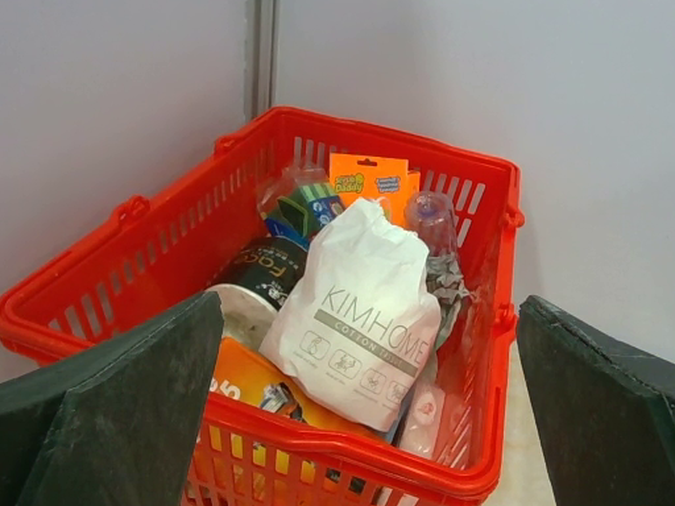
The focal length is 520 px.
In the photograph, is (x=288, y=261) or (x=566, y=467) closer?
(x=566, y=467)

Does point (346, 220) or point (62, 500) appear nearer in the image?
point (62, 500)

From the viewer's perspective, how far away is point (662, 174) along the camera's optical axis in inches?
22.62

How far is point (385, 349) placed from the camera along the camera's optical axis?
40.0 centimetres

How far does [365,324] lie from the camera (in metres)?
0.395

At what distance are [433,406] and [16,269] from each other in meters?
0.350

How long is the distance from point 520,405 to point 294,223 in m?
0.345

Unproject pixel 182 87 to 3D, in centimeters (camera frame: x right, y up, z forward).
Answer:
(-16.2, 17.3, 54.2)

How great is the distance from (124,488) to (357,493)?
24.5 cm

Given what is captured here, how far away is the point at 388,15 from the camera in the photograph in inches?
23.13

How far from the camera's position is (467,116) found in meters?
0.618

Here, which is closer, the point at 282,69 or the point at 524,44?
the point at 524,44

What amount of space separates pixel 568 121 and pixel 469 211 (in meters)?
0.154

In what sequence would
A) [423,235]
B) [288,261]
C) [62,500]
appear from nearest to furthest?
[62,500]
[288,261]
[423,235]

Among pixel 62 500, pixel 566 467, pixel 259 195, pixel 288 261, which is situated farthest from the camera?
pixel 259 195

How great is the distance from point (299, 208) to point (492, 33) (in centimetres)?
29.1

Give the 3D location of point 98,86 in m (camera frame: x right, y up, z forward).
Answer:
(-0.197, 0.138, 0.429)

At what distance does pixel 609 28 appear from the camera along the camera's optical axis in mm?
518

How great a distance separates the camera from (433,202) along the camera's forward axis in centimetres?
56.2

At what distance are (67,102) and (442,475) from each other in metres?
0.377

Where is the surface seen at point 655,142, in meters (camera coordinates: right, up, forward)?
(0.361, 0.125, 0.559)

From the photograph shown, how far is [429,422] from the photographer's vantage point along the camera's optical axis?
0.428m

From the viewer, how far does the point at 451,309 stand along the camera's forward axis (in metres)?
0.538
